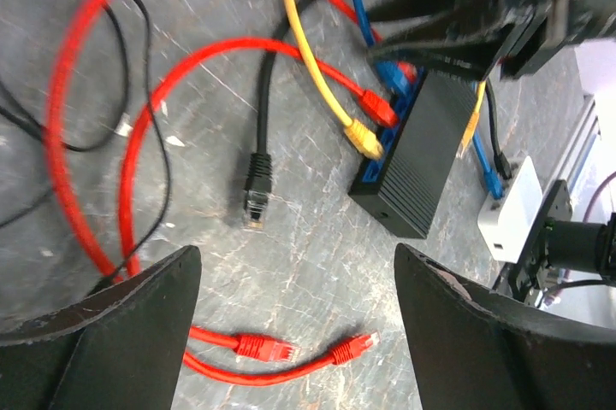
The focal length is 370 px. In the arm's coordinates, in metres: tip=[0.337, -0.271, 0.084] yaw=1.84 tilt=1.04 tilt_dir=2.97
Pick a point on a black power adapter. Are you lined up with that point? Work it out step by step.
Black power adapter: at (399, 184)
Where the gripper would land if it went straight down: (222, 241)
Error right in the image ≈ 0.124 m
Error up in the image ≈ 0.035 m
Image right, in the arm's axes = (cos(yaw), sin(yaw)) = (cos(1.84), sin(1.84)) = (-0.266, 0.964)
Image up, in the arm's axes = (-sin(yaw), cos(yaw)) = (-0.964, -0.266)
Move = error right × image right + error up × image up = 0.124 × (-0.266, 0.964) + 0.035 × (-0.964, -0.266) = (-0.067, 0.110) m
Goal = tip + move = (0.337, -0.271) + (-0.067, 0.110) = (0.270, -0.161) m
Distance to move = √((-0.067)² + 0.110²) = 0.129 m
Lined up (within 0.02 m)? 0.129 ≥ 0.02, so no
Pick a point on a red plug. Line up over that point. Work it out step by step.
Red plug: at (376, 107)
Where the gripper would land if it went straight down: (222, 241)
Error right in the image ≈ 0.109 m
Error up in the image ≈ 0.089 m
Image right, in the arm's axes = (cos(yaw), sin(yaw)) = (cos(1.84), sin(1.84)) = (-0.266, 0.964)
Image up, in the arm's axes = (-sin(yaw), cos(yaw)) = (-0.964, -0.266)
Move = error right × image right + error up × image up = 0.109 × (-0.266, 0.964) + 0.089 × (-0.964, -0.266) = (-0.115, 0.081) m
Goal = tip + move = (0.337, -0.271) + (-0.115, 0.081) = (0.222, -0.190) m
Distance to move = √((-0.115)² + 0.081²) = 0.141 m
Lined up before moving (within 0.02 m)? 0.141 ≥ 0.02, so no
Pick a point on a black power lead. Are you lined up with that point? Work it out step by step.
Black power lead: at (33, 130)
Where the gripper would land if it went straight down: (222, 241)
Error right in the image ≈ -0.087 m
Error up in the image ≈ 0.050 m
Image right, in the arm's axes = (cos(yaw), sin(yaw)) = (cos(1.84), sin(1.84)) = (-0.266, 0.964)
Image up, in the arm's axes = (-sin(yaw), cos(yaw)) = (-0.964, -0.266)
Move = error right × image right + error up × image up = -0.087 × (-0.266, 0.964) + 0.050 × (-0.964, -0.266) = (-0.025, -0.097) m
Goal = tip + move = (0.337, -0.271) + (-0.025, -0.097) = (0.312, -0.368) m
Distance to move = √((-0.025)² + (-0.097)²) = 0.100 m
Lined up (within 0.02 m)? 0.100 ≥ 0.02, so no
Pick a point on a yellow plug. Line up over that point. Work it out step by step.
Yellow plug: at (363, 138)
Where the gripper would land if it went straight down: (222, 241)
Error right in the image ≈ 0.096 m
Error up in the image ≈ 0.066 m
Image right, in the arm's axes = (cos(yaw), sin(yaw)) = (cos(1.84), sin(1.84)) = (-0.266, 0.964)
Image up, in the arm's axes = (-sin(yaw), cos(yaw)) = (-0.964, -0.266)
Move = error right × image right + error up × image up = 0.096 × (-0.266, 0.964) + 0.066 × (-0.964, -0.266) = (-0.089, 0.075) m
Goal = tip + move = (0.337, -0.271) + (-0.089, 0.075) = (0.248, -0.196) m
Distance to move = √((-0.089)² + 0.075²) = 0.116 m
Lined up before moving (within 0.02 m)? 0.116 ≥ 0.02, so no
